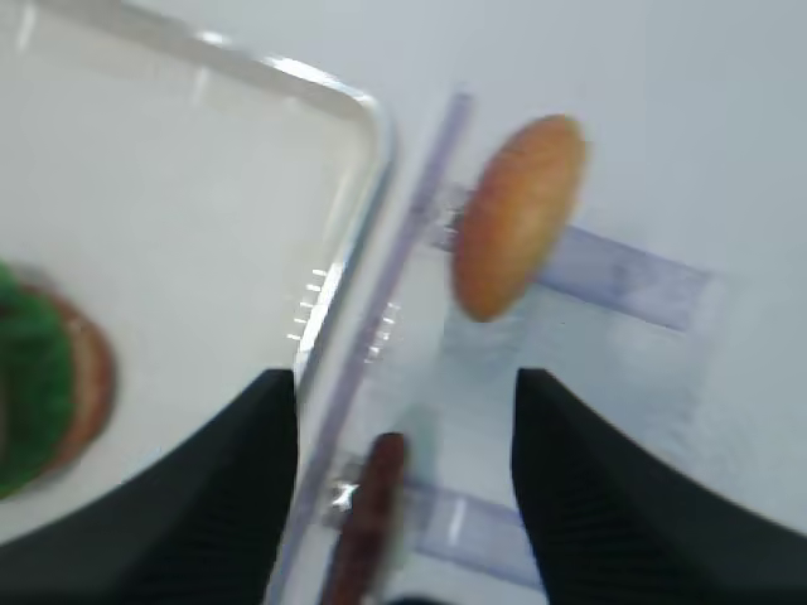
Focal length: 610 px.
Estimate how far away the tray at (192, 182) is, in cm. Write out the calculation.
Physical size ≈ 16.3 cm
Edge pixels: (20, 270), (347, 270)
Apparent size = 347 - 20 = 327 px
Distance from the camera = focal length · physical size / apparent size = 610 · 16.3 / 327 = 30.4 cm
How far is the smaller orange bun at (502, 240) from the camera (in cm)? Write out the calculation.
Physical size ≈ 8.7 cm
Edge pixels: (467, 313), (565, 116)
Apparent size = √((565 - 467)² + (313 - 116)²) = 220 px
Distance from the camera = focal length · physical size / apparent size = 610 · 8.7 / 220 = 24.1 cm
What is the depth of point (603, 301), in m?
0.322
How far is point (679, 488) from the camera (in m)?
0.077
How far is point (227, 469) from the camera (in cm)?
8.1
